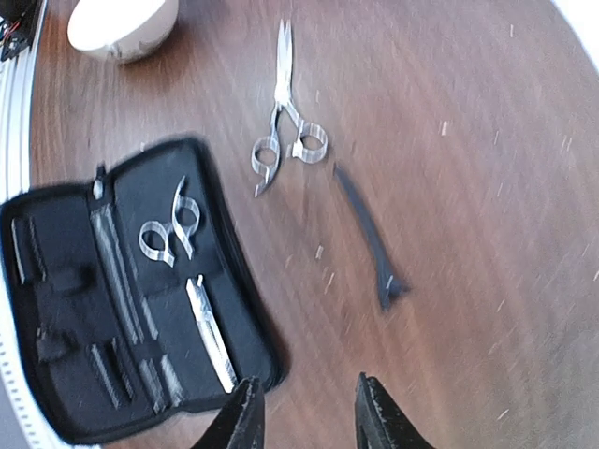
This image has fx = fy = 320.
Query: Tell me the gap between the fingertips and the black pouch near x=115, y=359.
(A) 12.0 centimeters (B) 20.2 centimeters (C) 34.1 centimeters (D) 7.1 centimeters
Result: B
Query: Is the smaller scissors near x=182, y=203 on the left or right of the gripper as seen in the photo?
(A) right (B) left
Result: B
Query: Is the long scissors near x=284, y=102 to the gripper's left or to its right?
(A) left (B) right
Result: A
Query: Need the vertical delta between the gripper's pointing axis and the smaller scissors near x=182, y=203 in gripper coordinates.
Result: Up by 0.5 centimeters
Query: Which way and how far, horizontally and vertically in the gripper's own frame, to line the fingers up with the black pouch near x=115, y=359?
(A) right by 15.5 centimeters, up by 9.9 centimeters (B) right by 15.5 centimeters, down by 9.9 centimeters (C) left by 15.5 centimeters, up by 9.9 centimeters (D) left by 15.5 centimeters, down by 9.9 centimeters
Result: D
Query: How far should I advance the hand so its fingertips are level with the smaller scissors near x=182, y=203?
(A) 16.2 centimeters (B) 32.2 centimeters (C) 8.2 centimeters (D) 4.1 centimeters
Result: A
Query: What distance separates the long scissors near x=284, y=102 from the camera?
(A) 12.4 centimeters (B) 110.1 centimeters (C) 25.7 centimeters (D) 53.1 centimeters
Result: C
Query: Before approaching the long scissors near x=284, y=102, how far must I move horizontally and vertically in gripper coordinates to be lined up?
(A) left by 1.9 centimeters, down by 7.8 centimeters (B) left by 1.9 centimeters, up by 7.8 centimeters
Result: B
